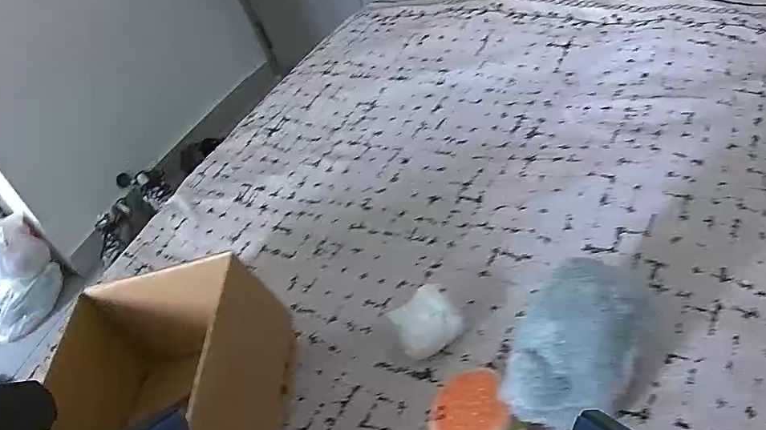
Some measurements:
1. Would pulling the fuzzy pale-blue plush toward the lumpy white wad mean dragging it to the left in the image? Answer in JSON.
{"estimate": "yes"}
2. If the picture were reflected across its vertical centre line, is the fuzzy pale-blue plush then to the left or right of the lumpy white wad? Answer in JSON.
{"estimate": "left"}
